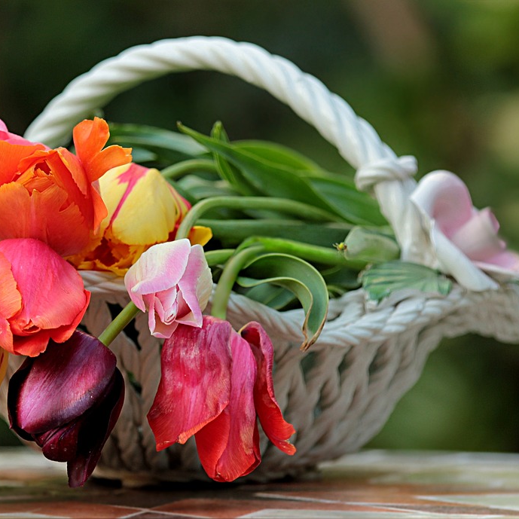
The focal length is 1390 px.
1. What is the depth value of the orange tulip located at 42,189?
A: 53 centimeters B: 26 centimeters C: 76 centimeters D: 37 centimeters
A
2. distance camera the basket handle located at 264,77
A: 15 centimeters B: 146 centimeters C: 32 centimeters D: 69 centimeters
D
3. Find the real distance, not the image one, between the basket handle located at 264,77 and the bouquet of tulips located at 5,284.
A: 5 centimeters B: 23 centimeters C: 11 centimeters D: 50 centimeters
B
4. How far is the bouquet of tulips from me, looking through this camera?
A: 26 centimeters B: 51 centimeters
B
